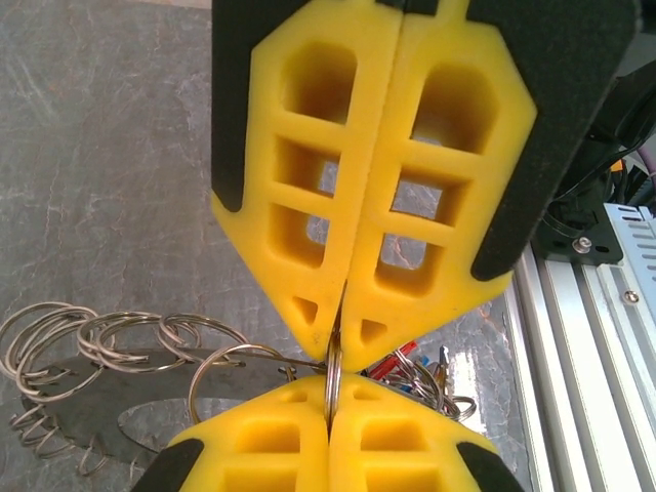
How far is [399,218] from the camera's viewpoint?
6.1cm

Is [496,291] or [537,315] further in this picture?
[537,315]

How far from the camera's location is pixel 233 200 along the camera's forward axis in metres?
0.067

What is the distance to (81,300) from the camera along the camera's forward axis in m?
0.279

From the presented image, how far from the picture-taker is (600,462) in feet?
0.786

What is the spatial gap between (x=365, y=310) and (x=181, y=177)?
319 mm

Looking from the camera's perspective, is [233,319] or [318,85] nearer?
[318,85]

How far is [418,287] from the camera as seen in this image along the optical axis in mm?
69

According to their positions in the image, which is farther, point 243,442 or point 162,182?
point 162,182

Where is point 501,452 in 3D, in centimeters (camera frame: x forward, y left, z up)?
(23.9, -10.7, -12.3)

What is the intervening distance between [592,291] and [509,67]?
0.325 metres

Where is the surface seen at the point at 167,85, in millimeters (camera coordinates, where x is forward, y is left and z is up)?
(430, 167, 173)

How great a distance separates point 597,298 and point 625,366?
0.172 feet

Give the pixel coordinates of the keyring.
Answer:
(333, 359)

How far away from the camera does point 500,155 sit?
0.053 m

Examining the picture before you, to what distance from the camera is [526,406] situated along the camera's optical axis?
0.839ft

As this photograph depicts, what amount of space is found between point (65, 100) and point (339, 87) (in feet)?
1.467

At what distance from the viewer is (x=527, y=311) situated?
297 mm
